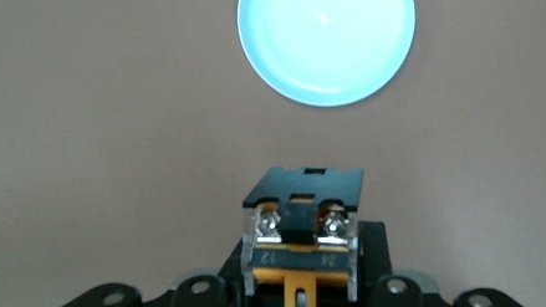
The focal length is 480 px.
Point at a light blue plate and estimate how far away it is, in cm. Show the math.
Location: (325, 0)
Opposite edges: (238, 17), (414, 17)
Apparent size = 414 − 238 = 176 px
Physical size ≈ 18.7 cm
Distance from the camera = focal length × physical size ÷ apparent size = 480 × 18.7 ÷ 176 = 51.0 cm
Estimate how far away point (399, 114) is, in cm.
53.3
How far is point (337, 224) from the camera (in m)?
0.124
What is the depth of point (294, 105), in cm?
53.5
